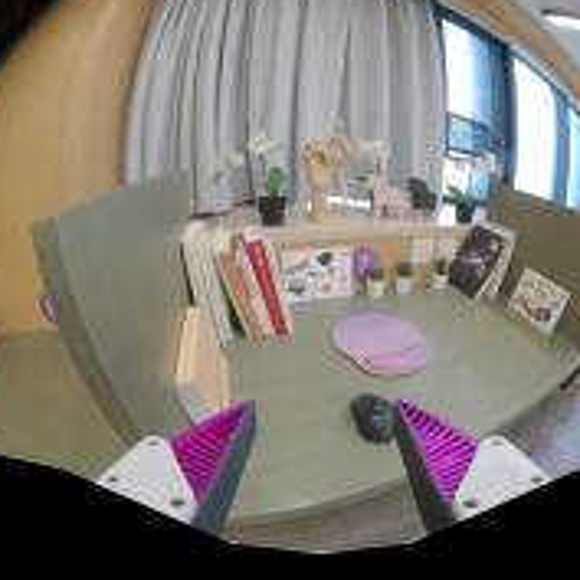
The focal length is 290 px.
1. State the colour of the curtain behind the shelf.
The curtain is light grey.
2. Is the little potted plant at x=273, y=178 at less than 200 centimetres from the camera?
yes
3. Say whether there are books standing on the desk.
Yes, there are.
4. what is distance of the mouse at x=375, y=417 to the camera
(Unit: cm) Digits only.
42
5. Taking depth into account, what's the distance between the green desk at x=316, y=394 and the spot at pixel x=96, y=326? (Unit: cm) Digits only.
45
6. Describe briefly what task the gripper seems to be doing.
Reaching for the computer mouse, perhaps to move it.
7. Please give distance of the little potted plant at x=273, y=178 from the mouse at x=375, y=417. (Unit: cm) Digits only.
70
